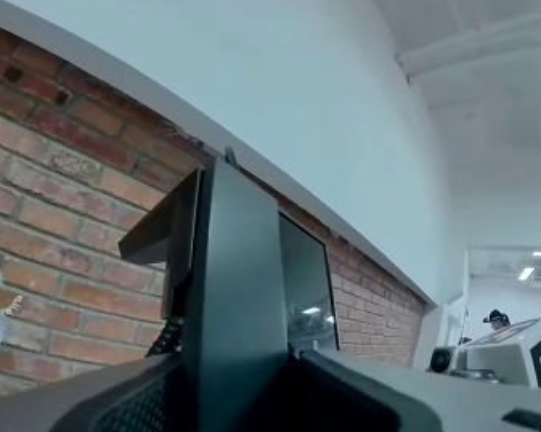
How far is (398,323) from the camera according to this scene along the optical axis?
1.647m

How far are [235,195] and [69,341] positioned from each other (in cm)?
51.8

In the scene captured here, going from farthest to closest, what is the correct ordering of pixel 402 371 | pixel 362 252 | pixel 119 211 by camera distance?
pixel 362 252 → pixel 119 211 → pixel 402 371

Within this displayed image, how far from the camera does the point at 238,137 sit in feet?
1.660

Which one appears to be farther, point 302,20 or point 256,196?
point 302,20

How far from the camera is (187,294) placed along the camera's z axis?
0.094 meters

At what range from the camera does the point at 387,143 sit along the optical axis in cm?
112.9

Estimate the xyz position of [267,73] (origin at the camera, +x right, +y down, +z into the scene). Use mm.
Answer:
(-3, -370, 586)

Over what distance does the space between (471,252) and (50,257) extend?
12.415 ft

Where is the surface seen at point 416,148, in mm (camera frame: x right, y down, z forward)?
(987, -463, 1518)

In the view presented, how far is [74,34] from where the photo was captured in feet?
0.914

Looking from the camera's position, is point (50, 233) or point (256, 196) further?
point (50, 233)

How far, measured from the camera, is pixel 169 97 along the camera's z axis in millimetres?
420

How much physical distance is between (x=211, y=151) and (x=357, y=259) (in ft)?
2.829

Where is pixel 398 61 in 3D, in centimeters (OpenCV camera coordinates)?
(93.6, -111.4, 152.6)

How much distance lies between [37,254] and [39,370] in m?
0.237

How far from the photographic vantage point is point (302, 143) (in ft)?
2.172

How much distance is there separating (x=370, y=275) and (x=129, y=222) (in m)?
1.184

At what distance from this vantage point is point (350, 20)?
1034 millimetres

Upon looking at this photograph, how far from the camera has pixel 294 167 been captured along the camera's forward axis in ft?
2.066

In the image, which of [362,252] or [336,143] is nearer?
[336,143]

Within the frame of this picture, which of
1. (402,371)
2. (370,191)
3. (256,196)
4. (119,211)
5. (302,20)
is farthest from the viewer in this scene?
(370,191)

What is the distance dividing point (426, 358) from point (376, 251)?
1.998m
